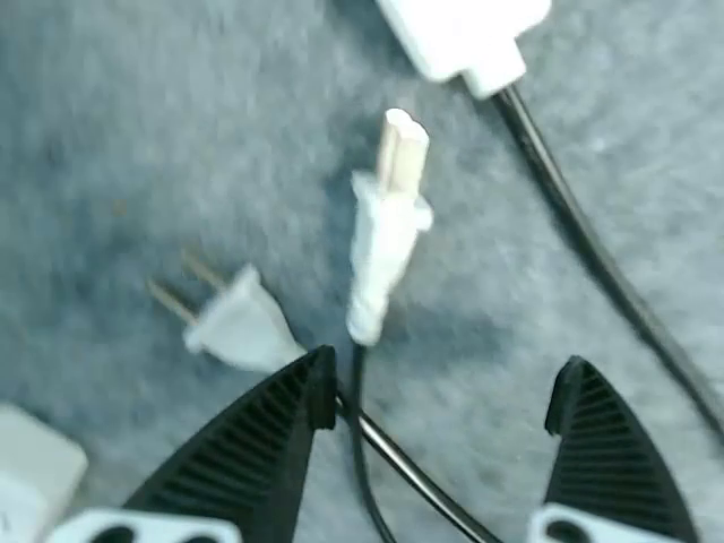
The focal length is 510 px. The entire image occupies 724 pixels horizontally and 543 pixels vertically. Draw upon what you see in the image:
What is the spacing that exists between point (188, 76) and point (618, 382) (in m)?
0.134

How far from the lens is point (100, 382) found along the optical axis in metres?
0.152

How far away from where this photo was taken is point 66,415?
158 mm

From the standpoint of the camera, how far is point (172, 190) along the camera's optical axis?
0.131m

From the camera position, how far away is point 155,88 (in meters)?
0.123

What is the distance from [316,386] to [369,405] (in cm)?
4.1

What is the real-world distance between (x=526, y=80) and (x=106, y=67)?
98mm

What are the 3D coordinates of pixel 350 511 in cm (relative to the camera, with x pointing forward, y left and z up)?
(16.1, 0.8, -7.5)

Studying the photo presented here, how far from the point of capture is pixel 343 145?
0.403 feet

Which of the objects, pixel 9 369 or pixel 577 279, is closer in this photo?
pixel 577 279

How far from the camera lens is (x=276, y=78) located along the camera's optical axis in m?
0.119

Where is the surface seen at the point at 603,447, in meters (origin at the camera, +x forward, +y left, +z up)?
(0.093, -0.041, -0.032)

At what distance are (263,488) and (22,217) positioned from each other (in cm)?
10.5

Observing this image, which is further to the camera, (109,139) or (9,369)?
(9,369)

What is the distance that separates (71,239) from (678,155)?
15.3cm

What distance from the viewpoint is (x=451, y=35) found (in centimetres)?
10.0

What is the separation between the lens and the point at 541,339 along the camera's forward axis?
0.441 feet

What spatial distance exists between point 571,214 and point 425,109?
43 mm

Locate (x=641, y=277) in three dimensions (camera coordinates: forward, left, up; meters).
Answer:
(0.127, -0.066, -0.001)

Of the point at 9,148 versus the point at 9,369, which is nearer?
the point at 9,148

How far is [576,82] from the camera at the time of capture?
114 millimetres
